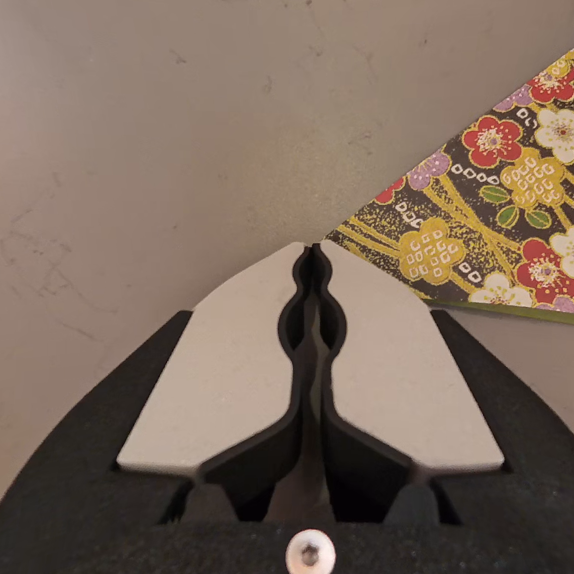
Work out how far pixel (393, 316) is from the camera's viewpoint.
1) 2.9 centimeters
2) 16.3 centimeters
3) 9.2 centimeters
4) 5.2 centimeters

3) 9.2 centimeters

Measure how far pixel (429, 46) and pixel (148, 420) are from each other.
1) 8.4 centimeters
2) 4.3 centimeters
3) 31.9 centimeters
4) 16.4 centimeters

4) 16.4 centimeters

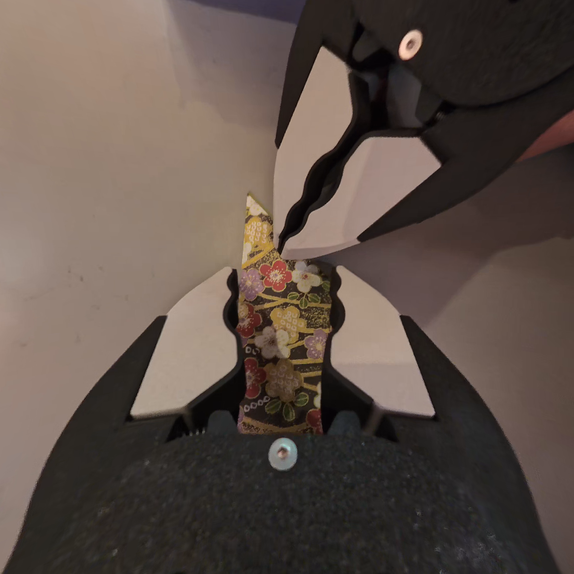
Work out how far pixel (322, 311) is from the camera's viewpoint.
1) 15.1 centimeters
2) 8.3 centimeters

1) 15.1 centimeters

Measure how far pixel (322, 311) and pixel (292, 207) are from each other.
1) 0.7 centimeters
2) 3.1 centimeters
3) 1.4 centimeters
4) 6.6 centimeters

4) 6.6 centimeters

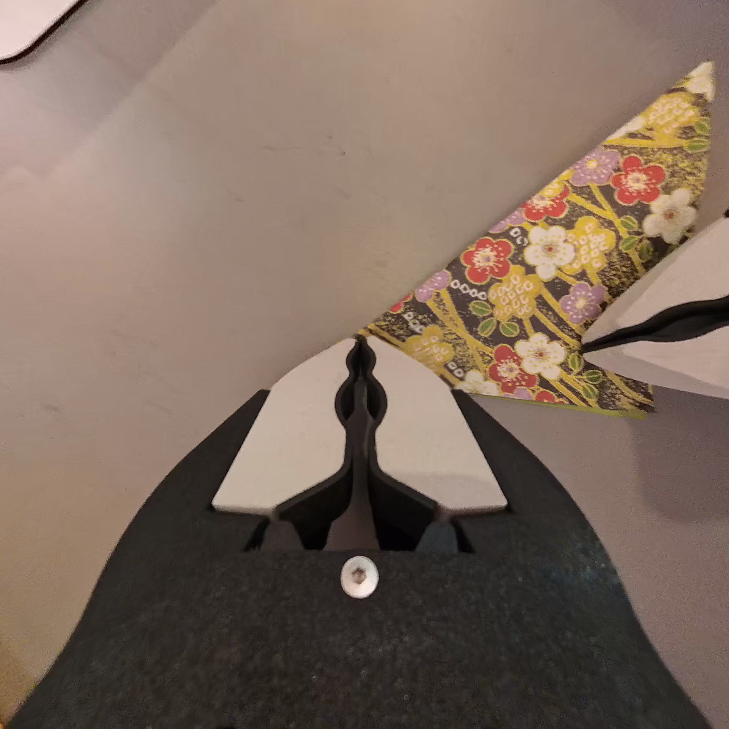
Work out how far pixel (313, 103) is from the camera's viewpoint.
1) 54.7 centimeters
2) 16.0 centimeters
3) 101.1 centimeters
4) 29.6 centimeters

2) 16.0 centimeters

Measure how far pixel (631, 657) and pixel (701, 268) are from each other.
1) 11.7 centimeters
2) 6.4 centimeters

1) 11.7 centimeters

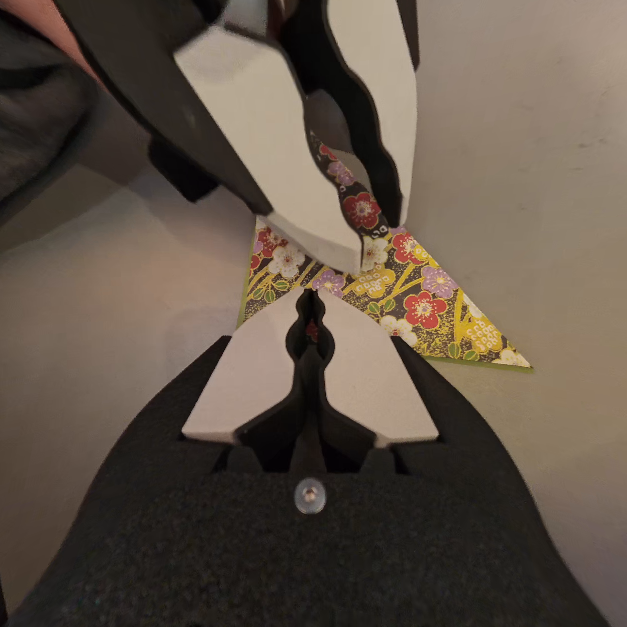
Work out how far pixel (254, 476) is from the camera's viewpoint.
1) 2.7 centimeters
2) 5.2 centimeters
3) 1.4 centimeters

2) 5.2 centimeters

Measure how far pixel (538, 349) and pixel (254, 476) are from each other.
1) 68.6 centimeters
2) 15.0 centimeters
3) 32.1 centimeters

2) 15.0 centimeters

